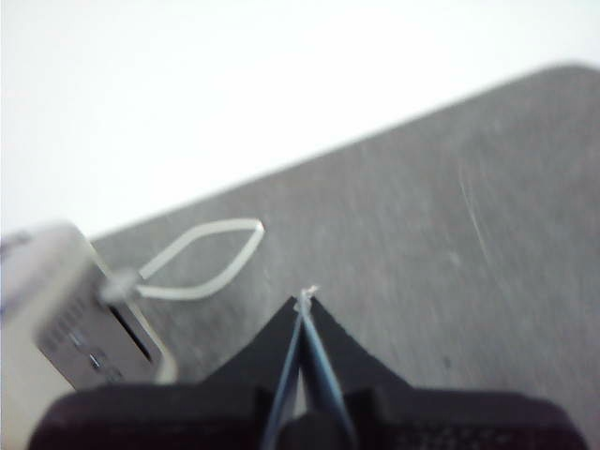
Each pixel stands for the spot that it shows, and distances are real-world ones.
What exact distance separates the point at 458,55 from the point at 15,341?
0.721 metres

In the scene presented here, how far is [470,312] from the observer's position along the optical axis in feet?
1.147

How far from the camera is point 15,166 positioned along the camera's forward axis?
30.98 inches

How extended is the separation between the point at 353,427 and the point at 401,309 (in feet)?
1.067

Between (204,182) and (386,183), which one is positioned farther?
(204,182)

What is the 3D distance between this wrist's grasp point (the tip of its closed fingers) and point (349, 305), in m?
0.286

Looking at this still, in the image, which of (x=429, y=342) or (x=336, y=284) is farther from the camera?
(x=336, y=284)

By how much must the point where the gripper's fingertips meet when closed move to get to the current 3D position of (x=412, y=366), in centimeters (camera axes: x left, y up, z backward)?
(-8.1, -8.4, -19.3)

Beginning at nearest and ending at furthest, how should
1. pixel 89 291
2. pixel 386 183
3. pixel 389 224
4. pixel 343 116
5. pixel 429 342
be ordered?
pixel 89 291
pixel 429 342
pixel 389 224
pixel 386 183
pixel 343 116

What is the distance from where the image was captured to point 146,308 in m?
0.545

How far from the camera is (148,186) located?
0.814 m

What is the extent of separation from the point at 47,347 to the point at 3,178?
0.689 m

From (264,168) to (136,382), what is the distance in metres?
0.529

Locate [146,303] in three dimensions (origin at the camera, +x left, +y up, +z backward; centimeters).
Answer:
(21.1, -10.5, -55.7)

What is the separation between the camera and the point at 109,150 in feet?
2.556

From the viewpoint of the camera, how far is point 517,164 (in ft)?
1.682

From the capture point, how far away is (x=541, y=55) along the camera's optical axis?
28.11 inches

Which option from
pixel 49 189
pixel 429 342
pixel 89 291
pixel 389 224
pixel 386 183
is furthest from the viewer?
pixel 49 189

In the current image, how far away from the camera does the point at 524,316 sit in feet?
1.076

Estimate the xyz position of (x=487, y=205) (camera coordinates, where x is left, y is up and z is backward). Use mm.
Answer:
(-197, 20, -466)

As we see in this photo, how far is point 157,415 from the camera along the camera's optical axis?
5.3 cm

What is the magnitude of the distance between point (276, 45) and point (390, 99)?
0.217 metres

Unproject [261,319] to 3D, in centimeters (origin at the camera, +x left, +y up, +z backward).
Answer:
(4.9, -10.0, -44.3)

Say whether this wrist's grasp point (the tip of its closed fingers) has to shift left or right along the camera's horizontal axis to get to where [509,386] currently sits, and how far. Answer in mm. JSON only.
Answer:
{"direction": "right", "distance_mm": 136}

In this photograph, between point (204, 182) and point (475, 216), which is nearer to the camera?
point (475, 216)

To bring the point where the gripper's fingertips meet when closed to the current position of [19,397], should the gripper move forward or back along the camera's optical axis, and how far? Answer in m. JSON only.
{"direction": "forward", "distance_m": 0.118}

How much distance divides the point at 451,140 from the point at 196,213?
17.65 inches
